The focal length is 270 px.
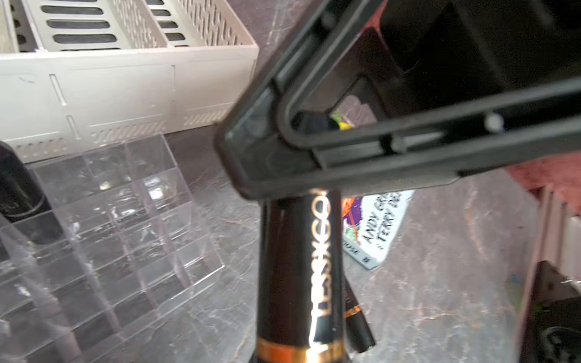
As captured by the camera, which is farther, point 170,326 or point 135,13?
point 135,13

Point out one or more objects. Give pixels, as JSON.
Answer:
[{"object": "black lipstick", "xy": [300, 282]}, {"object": "organizer", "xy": [107, 230]}]

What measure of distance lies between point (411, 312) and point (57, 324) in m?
0.30

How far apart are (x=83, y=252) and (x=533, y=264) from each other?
0.55 meters

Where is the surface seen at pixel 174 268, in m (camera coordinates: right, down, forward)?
(-0.095, 0.067, 0.219)

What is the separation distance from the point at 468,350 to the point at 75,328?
0.35 metres

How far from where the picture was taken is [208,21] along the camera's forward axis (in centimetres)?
33.1

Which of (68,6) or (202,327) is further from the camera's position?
(68,6)

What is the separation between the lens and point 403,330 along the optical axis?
0.841 feet

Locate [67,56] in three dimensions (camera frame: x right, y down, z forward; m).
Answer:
(-0.147, -0.076, 0.185)

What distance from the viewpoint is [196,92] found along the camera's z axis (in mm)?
266

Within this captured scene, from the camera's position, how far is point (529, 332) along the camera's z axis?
0.988ft

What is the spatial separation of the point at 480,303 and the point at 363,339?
0.19 metres

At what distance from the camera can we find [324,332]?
0.156 feet

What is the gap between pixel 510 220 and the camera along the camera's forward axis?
0.42 meters

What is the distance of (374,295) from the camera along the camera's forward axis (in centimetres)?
26.6

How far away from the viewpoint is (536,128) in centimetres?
4.1

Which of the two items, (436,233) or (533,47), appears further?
(436,233)
